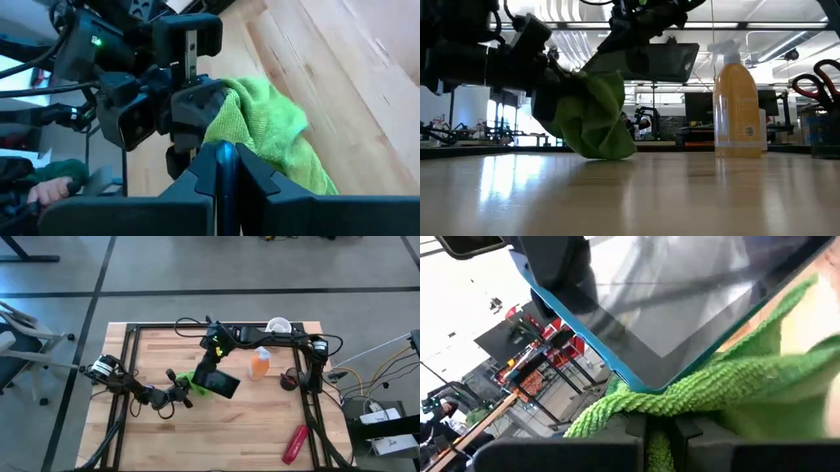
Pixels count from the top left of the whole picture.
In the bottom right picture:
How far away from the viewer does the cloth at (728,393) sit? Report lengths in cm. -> Looks like 8.2 cm.
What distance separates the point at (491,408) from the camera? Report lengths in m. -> The camera is 2.366 m from the point at (491,408).
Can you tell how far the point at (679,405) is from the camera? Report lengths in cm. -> Maybe 7.5 cm.
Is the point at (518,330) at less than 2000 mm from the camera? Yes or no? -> no
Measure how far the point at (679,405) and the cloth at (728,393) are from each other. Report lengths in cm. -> About 2.2 cm apart.
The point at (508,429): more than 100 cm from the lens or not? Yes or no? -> yes
